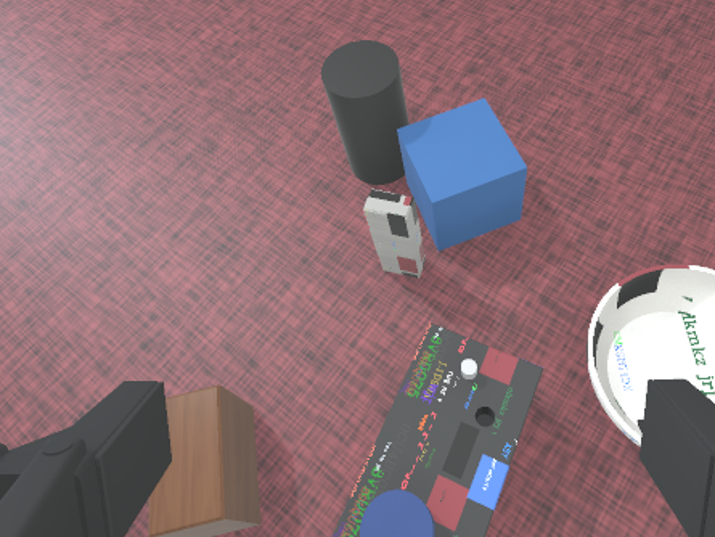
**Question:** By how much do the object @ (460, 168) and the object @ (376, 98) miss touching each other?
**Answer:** 0.2 inches

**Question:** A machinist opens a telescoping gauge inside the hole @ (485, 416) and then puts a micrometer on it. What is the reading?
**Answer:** 0.3 inches

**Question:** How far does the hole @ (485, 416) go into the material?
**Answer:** 0.5 inches

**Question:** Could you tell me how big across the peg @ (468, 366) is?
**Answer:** 0.2 inches

